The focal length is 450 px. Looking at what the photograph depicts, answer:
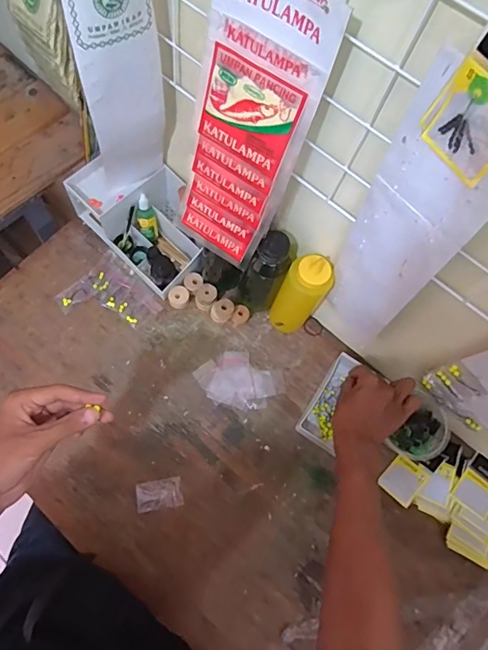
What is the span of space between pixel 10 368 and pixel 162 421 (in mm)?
253

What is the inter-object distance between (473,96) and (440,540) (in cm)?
60.6

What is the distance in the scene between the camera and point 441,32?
0.315m

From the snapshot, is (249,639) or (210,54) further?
(249,639)

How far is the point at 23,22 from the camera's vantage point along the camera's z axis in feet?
1.874

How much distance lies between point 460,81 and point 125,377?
583 mm

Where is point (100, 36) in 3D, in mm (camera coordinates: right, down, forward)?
(-142, -287, 425)

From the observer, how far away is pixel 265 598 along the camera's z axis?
25.10 inches

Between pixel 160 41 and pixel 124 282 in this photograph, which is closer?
pixel 160 41

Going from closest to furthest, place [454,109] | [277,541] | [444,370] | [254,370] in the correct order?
[454,109], [444,370], [277,541], [254,370]

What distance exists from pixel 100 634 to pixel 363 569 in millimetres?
280

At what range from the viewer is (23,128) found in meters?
0.724

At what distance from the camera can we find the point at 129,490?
65.4 cm

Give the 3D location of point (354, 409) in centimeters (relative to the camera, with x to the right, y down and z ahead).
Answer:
(14.2, 10.9, 60.8)

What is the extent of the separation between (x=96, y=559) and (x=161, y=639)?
6.47 inches

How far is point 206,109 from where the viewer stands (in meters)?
0.451

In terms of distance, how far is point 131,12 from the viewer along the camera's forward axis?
418 mm

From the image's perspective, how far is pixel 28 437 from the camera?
39.9 cm

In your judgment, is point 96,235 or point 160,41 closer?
point 160,41

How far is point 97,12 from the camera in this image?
0.401 m

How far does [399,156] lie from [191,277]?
425 mm

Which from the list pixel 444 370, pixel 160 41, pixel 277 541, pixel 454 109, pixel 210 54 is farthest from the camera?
pixel 277 541

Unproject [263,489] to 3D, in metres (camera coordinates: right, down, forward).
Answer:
(0.026, 0.240, 0.678)
